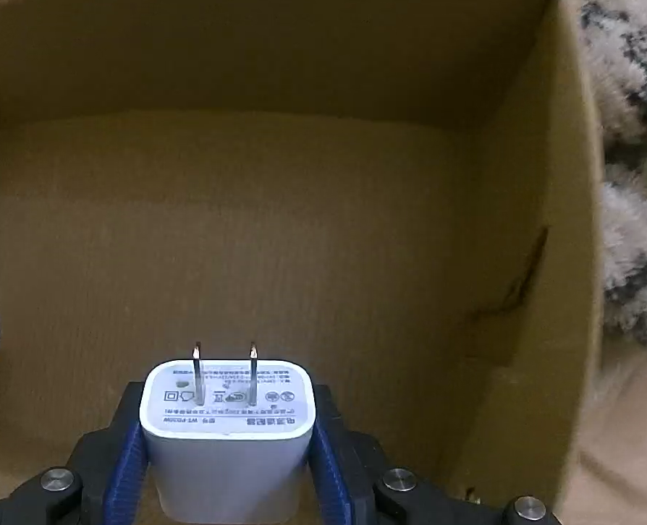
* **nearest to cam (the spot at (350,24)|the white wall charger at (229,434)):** the white wall charger at (229,434)
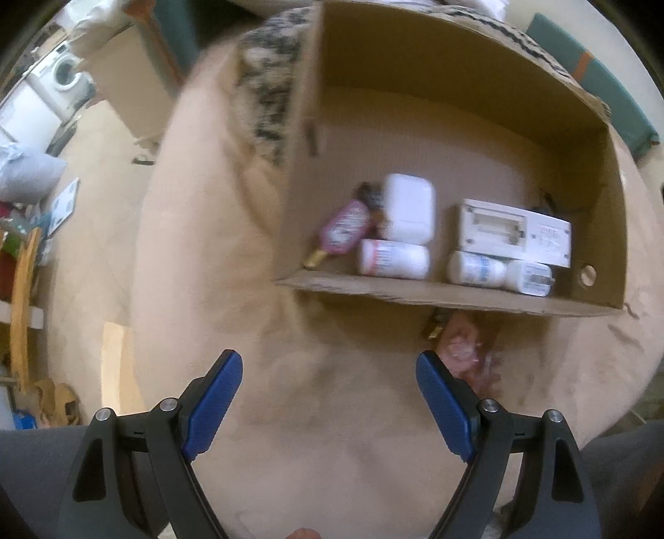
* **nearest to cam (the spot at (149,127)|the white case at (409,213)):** the white case at (409,213)
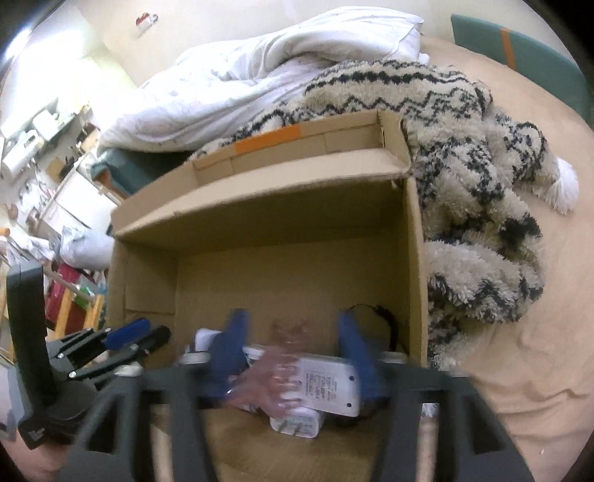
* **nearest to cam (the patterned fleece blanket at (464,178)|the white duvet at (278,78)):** the patterned fleece blanket
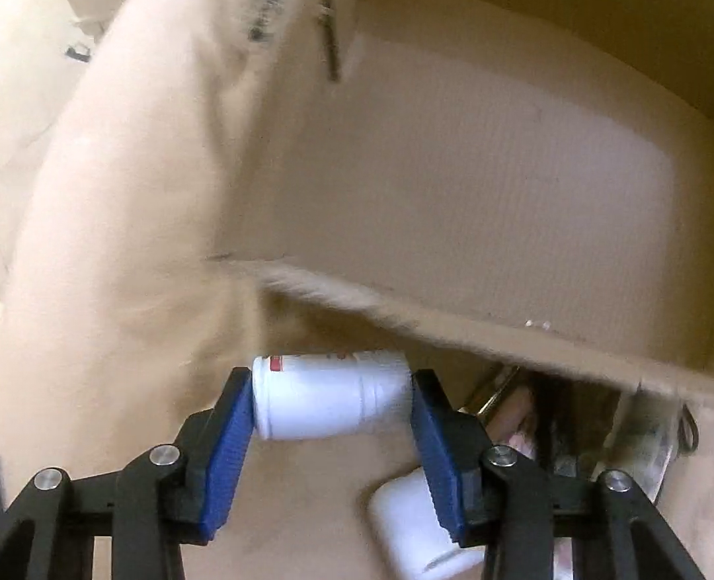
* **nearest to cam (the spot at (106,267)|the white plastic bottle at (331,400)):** the white plastic bottle at (331,400)
